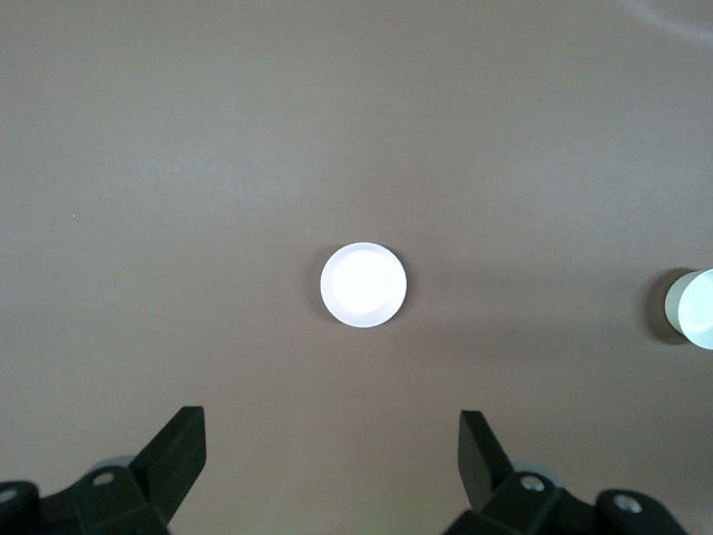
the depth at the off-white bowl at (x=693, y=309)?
Depth: 60.5 cm.
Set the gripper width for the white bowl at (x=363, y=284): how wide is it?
It's about 12.4 cm across.
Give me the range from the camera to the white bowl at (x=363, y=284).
Approximately 64.5 cm.
